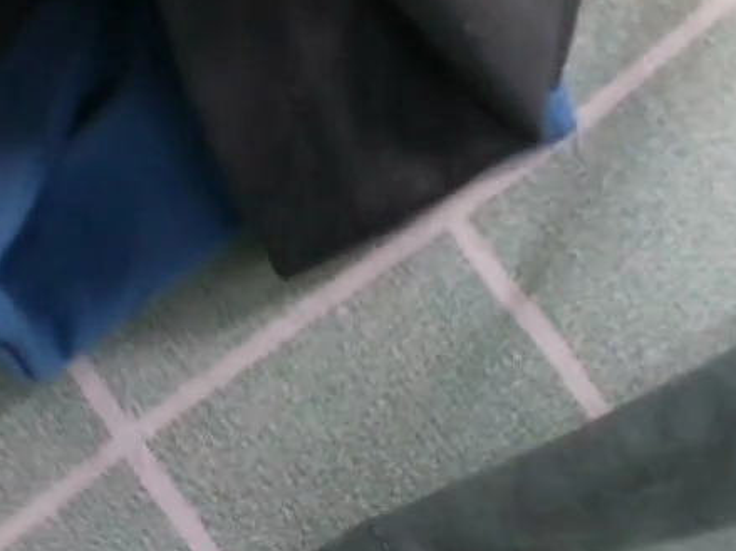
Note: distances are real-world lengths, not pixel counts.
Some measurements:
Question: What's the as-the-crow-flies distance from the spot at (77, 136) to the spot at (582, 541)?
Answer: ~76 mm

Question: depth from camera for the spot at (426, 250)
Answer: ~189 mm

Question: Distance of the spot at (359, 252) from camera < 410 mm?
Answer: Yes

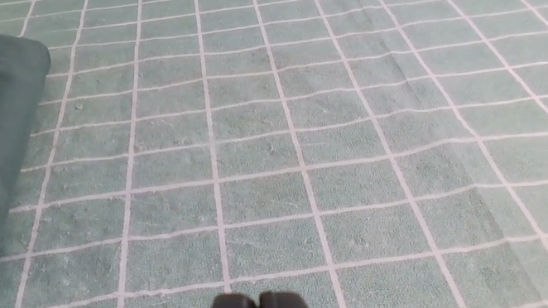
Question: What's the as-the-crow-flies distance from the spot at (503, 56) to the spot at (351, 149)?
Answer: ~142 mm

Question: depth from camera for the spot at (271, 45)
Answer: ~537 mm

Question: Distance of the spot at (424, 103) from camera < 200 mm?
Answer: No

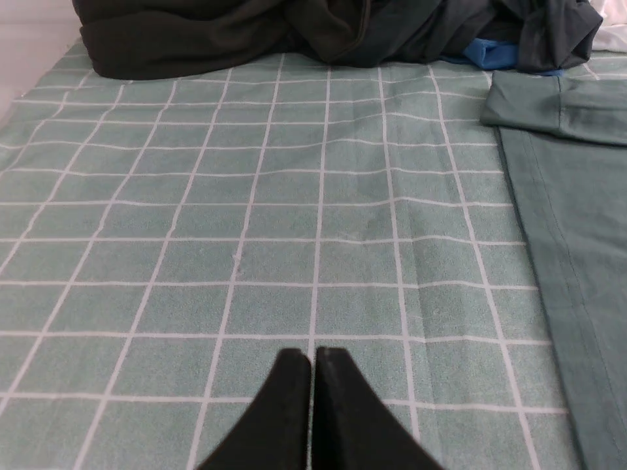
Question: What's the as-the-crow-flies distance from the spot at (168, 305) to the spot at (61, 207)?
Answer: ~134 mm

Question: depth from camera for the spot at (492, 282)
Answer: ~330 mm

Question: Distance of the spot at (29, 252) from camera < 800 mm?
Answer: Yes

